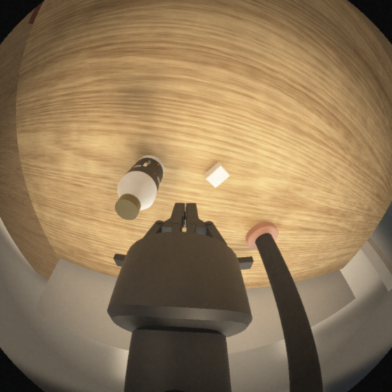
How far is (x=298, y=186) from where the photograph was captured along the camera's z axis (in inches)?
12.11

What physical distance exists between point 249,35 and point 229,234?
17.08 inches

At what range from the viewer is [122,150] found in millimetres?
254

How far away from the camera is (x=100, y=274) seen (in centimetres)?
49.8

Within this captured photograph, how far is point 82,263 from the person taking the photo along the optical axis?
1.481 ft

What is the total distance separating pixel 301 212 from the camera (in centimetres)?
35.0

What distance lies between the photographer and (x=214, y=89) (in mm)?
208

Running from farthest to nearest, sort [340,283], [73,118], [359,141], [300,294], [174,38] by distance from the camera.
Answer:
[340,283], [300,294], [359,141], [73,118], [174,38]

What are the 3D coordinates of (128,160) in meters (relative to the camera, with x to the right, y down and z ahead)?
(-0.127, -0.066, 0.265)

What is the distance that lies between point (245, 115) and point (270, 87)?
76 mm

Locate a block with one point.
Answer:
[216, 175]

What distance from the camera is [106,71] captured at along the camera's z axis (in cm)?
17.3

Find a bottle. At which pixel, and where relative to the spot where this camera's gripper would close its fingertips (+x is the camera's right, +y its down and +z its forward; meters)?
[139, 187], offset (-0.058, -0.025, 0.008)

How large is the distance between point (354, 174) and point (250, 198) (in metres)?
0.381

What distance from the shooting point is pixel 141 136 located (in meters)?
0.244

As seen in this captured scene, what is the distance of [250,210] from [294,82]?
29.4 centimetres

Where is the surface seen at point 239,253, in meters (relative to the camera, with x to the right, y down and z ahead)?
(0.126, 0.169, 0.417)

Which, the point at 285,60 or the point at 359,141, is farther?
the point at 359,141

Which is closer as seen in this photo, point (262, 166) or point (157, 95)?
point (157, 95)
